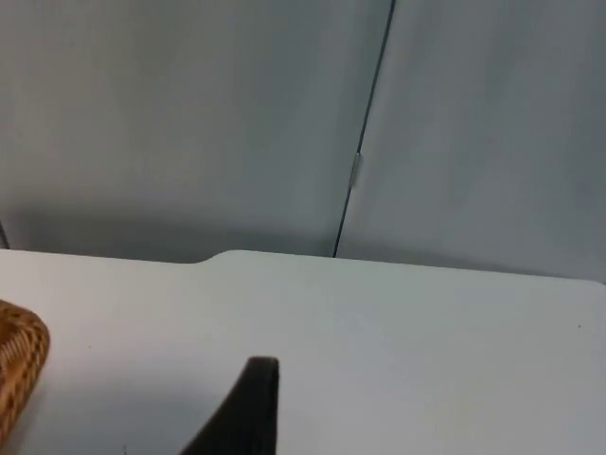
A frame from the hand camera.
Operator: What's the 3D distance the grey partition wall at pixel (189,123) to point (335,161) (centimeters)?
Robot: 16 cm
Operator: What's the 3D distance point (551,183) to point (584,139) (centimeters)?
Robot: 6 cm
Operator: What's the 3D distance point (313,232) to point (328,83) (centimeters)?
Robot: 20 cm
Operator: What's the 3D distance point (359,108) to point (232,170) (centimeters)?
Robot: 16 cm
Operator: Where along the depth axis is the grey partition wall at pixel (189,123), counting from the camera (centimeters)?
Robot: 61 cm
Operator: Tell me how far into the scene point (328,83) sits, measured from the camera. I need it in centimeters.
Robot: 58 cm
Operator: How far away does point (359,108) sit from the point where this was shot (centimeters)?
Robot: 60 cm
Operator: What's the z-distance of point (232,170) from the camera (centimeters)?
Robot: 66 cm
